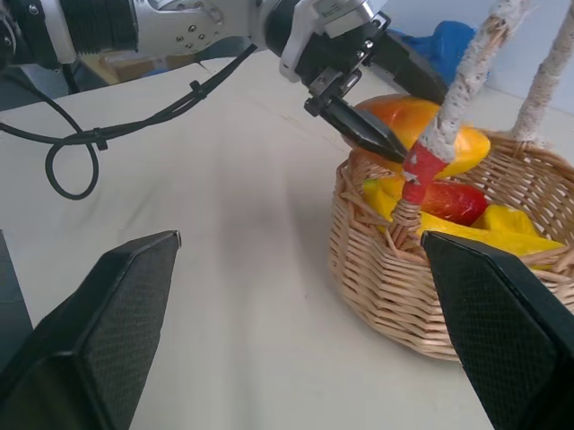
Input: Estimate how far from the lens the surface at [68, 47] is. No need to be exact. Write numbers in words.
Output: two hundred twenty-three millimetres
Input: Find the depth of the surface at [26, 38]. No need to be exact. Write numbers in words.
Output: two hundred eleven millimetres
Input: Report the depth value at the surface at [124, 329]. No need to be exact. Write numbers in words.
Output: sixty-six millimetres
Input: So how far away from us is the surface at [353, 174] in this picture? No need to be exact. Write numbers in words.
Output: two hundred fifty-eight millimetres
